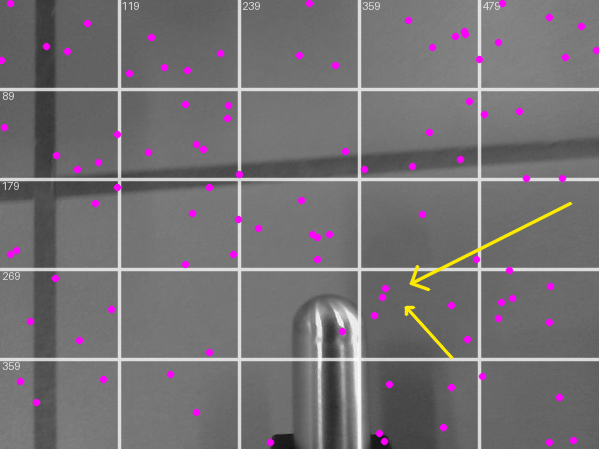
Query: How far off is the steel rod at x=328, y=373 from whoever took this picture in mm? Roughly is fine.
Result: 127 millimeters
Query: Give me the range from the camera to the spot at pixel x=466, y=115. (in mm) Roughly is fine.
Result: 191 millimeters
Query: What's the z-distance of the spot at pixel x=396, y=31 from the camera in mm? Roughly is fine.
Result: 194 millimeters
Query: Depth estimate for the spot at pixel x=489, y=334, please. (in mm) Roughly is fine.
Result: 181 millimeters
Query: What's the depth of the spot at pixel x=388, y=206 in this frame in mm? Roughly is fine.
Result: 186 millimeters
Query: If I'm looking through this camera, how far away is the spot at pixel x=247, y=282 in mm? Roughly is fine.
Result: 182 millimeters
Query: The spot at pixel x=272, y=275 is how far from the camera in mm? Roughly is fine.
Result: 182 millimeters
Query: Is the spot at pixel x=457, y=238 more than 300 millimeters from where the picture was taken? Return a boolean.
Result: False
